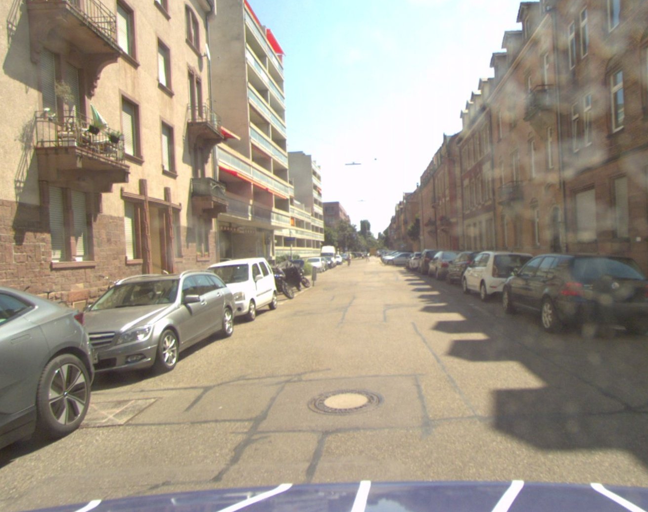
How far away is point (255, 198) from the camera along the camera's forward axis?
1474 inches

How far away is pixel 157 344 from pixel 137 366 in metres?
0.42

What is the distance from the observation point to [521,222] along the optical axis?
2495cm

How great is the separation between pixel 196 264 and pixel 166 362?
1561 centimetres

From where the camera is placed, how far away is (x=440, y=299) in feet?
46.1

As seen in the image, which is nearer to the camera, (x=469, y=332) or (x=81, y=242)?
(x=469, y=332)

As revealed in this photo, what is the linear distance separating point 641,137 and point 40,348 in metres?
15.2

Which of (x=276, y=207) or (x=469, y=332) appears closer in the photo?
(x=469, y=332)

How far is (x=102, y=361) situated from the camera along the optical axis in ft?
20.3

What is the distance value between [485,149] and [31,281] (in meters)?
30.1

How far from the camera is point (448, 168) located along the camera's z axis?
48.6 meters

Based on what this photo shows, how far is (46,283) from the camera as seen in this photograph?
469 inches

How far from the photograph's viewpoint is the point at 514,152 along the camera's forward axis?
25.4m

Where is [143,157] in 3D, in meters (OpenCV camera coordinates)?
(-6.50, -3.62, 17.28)

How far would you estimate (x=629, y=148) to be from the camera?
13213 millimetres

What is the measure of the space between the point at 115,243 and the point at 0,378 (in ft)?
39.7

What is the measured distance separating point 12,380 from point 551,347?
23.3ft

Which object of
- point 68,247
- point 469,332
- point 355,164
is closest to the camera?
point 469,332

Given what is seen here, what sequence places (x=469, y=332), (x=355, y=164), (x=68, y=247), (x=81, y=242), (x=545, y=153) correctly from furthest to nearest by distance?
(x=355, y=164), (x=545, y=153), (x=81, y=242), (x=68, y=247), (x=469, y=332)

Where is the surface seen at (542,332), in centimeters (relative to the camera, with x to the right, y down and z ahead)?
(395, 137, 772)

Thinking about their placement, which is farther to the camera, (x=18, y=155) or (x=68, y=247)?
(x=68, y=247)

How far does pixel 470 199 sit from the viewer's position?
126ft

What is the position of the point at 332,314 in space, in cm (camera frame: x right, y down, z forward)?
(32, 160, 1223)
